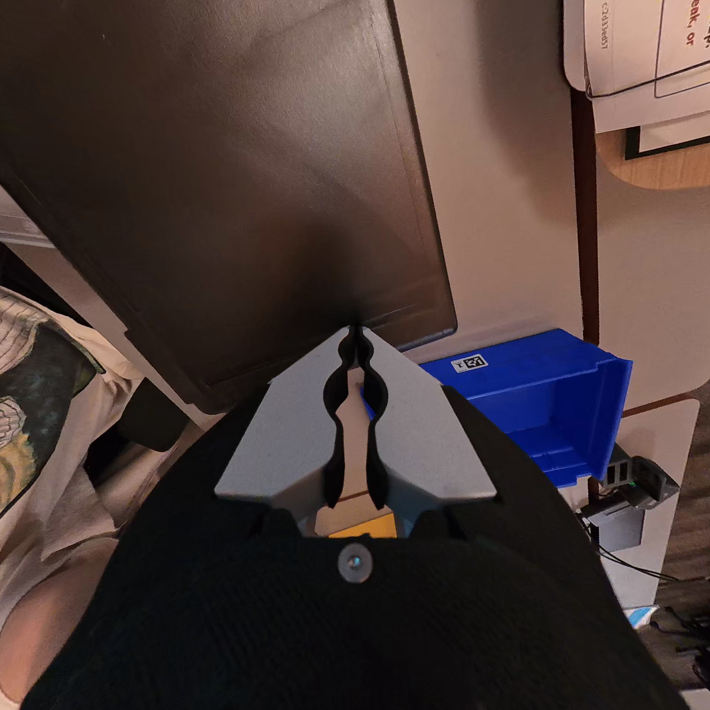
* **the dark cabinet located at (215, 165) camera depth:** 11.6 cm
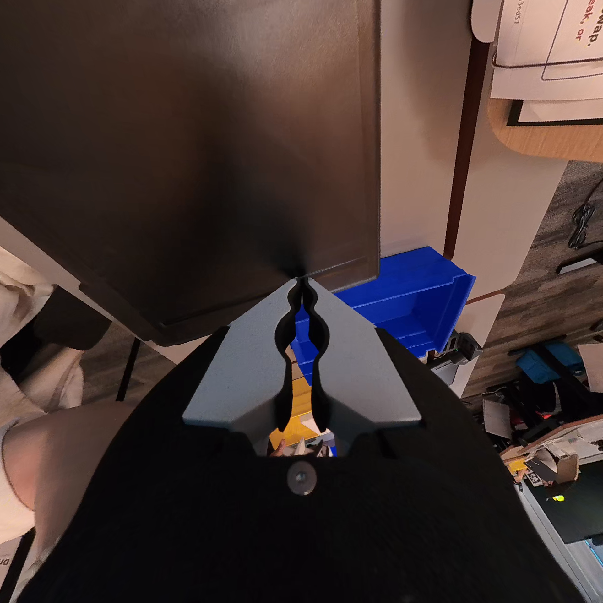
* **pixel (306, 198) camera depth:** 12.2 cm
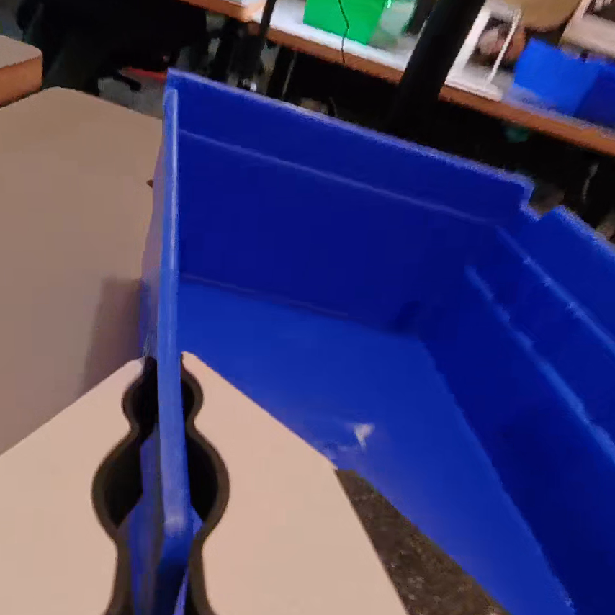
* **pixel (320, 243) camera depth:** 35.9 cm
